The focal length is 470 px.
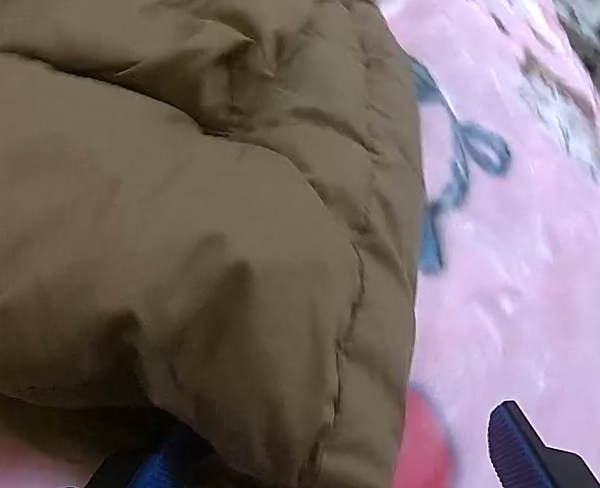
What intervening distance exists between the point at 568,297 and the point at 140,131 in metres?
0.242

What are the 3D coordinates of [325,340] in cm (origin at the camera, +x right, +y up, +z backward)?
(0.5, -2.0, -9.9)

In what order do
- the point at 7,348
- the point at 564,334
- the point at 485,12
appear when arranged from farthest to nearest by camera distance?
the point at 485,12, the point at 564,334, the point at 7,348

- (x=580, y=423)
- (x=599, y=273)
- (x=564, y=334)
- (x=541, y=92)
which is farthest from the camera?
(x=541, y=92)

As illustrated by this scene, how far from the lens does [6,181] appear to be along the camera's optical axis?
0.084 metres

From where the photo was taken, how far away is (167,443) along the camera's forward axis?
92mm

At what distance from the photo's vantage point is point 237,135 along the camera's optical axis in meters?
0.127

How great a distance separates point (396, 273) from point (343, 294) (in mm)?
25

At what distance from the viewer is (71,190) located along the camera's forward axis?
90mm

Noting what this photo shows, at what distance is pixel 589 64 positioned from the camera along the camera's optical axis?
147.5 centimetres

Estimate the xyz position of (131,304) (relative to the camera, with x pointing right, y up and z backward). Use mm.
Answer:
(-32, -11, -85)

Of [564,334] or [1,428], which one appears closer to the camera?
[1,428]

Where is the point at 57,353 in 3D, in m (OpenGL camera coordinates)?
(-0.048, -0.020, -0.082)

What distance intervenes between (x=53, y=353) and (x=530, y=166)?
0.332 meters

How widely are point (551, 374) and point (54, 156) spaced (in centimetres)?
22.0

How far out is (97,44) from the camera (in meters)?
0.122

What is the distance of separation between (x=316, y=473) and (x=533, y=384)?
0.142 m

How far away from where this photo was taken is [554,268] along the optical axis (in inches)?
9.91

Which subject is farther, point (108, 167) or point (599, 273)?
point (599, 273)

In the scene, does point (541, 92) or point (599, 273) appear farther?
point (541, 92)

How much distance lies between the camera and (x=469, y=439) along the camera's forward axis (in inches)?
6.30

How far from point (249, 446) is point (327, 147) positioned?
85 mm

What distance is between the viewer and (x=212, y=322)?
8.9 cm
